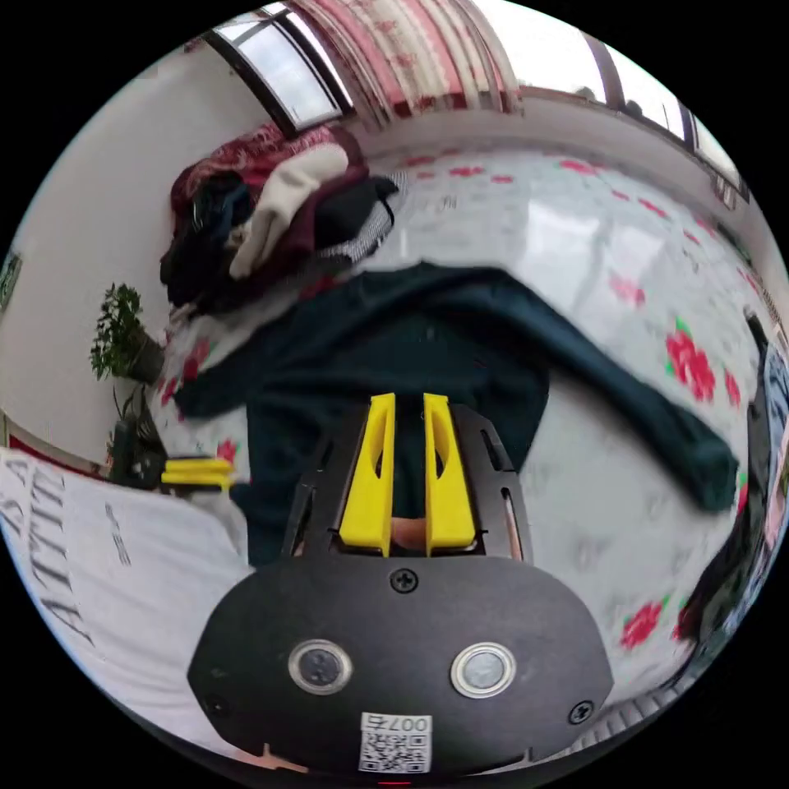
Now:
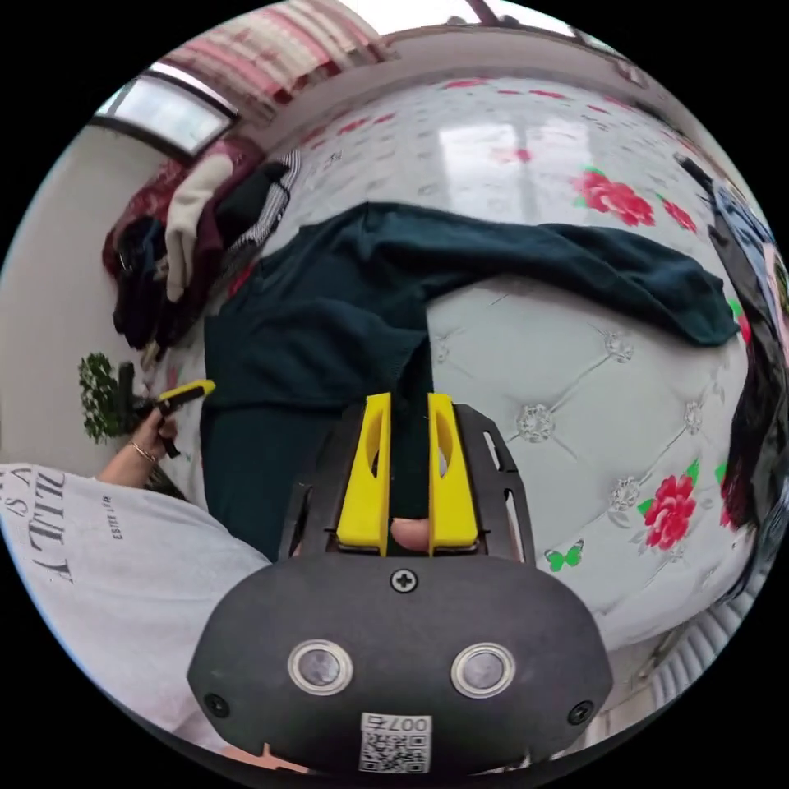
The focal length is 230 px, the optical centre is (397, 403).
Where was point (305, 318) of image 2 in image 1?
[408, 392]
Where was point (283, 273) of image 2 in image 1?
[380, 315]
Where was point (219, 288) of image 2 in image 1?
[288, 286]
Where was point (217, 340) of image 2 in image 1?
[277, 350]
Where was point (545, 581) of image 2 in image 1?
on the gripper
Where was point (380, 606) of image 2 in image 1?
on the gripper
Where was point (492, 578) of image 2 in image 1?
on the gripper
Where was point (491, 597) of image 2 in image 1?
on the gripper
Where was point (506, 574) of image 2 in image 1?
on the gripper
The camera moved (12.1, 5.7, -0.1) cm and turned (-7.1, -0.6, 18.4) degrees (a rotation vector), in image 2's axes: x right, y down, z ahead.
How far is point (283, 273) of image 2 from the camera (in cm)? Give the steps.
Match in image 1: (380, 315)
Lens distortion: too large to triangulate
Depth by eye ≈ 32.7 cm
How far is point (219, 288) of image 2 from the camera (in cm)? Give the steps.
Match in image 1: (288, 286)
Lens distortion: too large to triangulate
Depth by eye ≈ 46.5 cm
